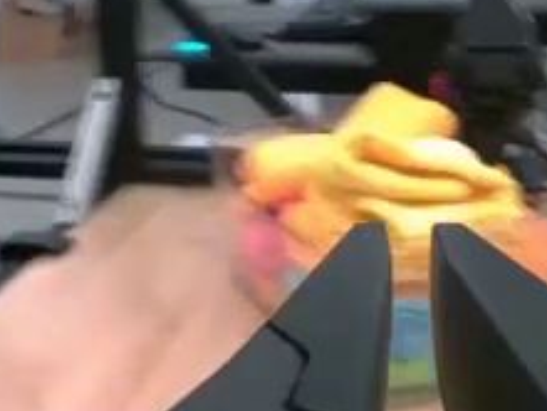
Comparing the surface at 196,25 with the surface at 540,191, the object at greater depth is the surface at 196,25.
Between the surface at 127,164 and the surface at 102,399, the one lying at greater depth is the surface at 127,164.
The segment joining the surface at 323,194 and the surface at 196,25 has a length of 15.5 inches.
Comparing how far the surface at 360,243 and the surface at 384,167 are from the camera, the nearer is the surface at 360,243.
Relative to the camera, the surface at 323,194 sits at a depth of 18.9 inches.
